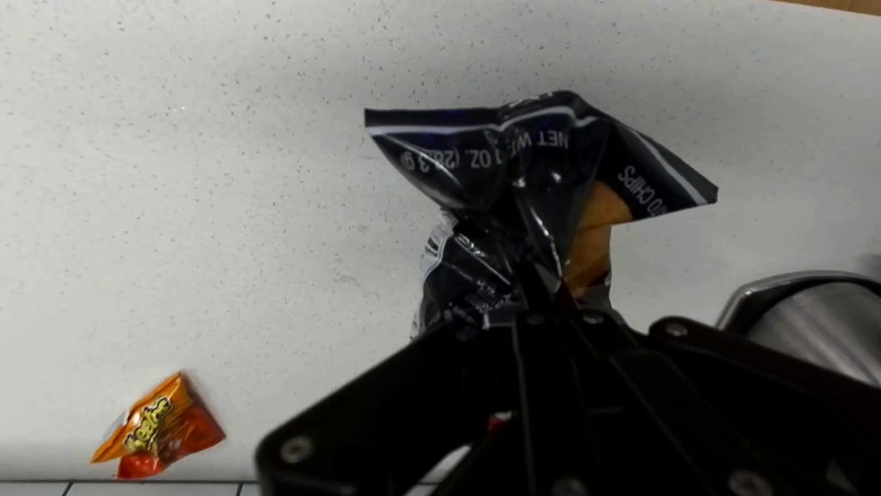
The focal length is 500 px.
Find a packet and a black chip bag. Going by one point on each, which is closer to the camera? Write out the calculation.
Packet: pixel (169, 429), depth ≈ 53.9 cm
Black chip bag: pixel (537, 173), depth ≈ 15.0 cm
Comparison: 15.0 < 53.9
Closer: black chip bag
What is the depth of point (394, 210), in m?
0.460
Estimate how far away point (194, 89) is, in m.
0.390
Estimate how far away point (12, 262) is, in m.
0.459
